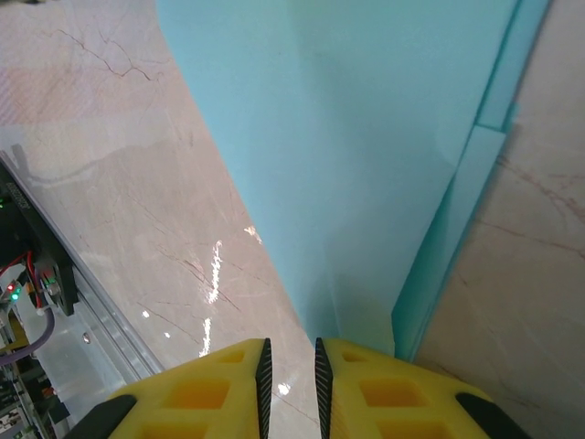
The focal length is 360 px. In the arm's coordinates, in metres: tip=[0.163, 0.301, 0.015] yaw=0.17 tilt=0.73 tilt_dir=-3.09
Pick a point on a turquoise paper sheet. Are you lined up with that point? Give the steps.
Turquoise paper sheet: at (342, 107)
Going straight down, the gripper lands at: (314, 339)
Offset right in the image ≈ 0.008 m
Offset up in the image ≈ 0.062 m
Image right, in the arm's axes = (cos(yaw), sin(yaw)) = (cos(0.17), sin(0.17)) = (0.986, 0.169)
Image up, in the arm's axes = (-sin(yaw), cos(yaw)) = (-0.169, 0.986)
Move = offset right × image right + offset up × image up = 0.008 × (0.986, 0.169) + 0.062 × (-0.169, 0.986) = (-0.003, 0.062) m
Goal = tip + move = (0.163, 0.301) + (-0.003, 0.062) = (0.160, 0.363) m
Distance to move = √((-0.003)² + 0.062²) = 0.062 m
Lined up (within 0.02 m)? 0.062 ≥ 0.02, so no
